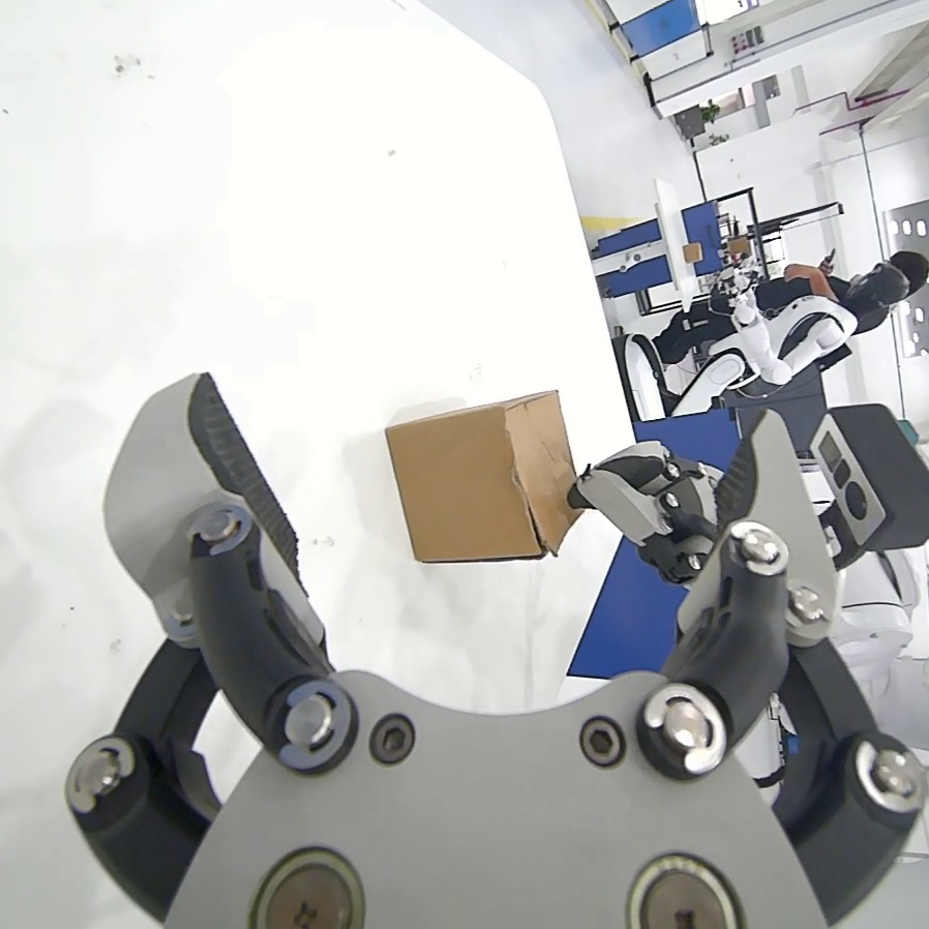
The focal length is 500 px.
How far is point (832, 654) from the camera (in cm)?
7.8
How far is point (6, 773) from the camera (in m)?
0.125
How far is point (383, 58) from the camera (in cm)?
35.5
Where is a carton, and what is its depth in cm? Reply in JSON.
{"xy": [459, 483], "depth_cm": 27.2}
